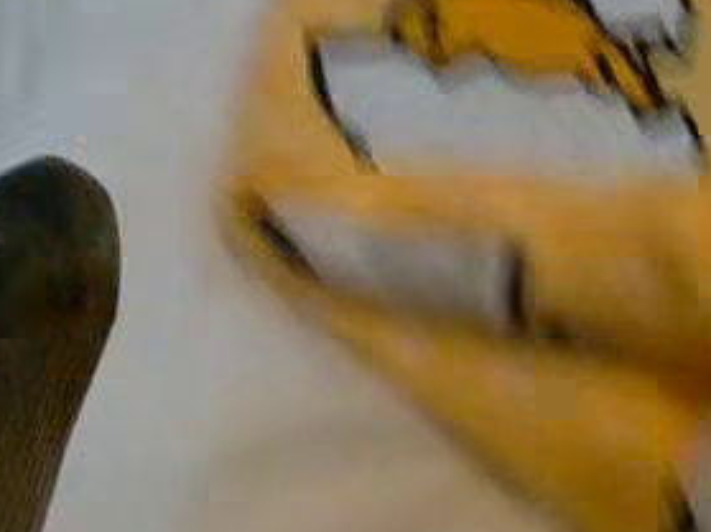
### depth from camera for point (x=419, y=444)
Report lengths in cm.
Estimated at 26.5 centimeters.

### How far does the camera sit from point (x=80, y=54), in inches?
Around 12.7 inches.

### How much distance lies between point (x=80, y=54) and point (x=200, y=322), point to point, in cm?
I'd say 10.6 centimeters.

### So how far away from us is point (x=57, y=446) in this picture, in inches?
Estimated at 3.7 inches.

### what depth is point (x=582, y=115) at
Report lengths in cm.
That's 35.0 centimeters.

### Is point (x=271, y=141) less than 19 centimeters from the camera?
No.

